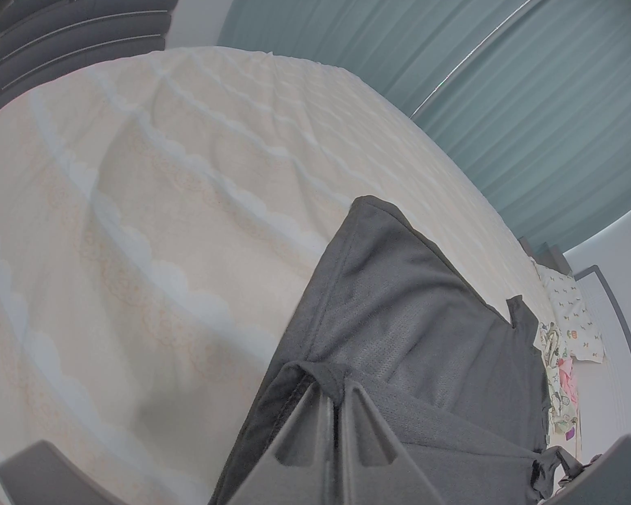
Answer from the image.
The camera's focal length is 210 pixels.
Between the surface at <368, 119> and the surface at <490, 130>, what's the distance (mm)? 1181 mm
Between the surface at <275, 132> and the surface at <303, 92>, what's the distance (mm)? 220 mm
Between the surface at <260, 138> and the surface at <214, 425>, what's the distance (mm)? 237 mm
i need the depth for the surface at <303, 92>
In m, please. 0.36 m
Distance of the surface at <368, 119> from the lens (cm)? 46 cm
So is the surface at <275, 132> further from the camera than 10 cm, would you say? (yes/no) yes
